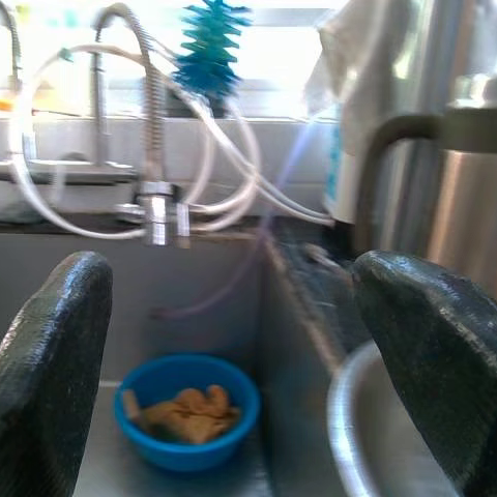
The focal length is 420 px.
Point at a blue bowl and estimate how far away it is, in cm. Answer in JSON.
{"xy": [158, 380], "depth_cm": 52.6}
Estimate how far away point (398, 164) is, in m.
0.29
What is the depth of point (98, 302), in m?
0.09
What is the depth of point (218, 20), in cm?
32.9
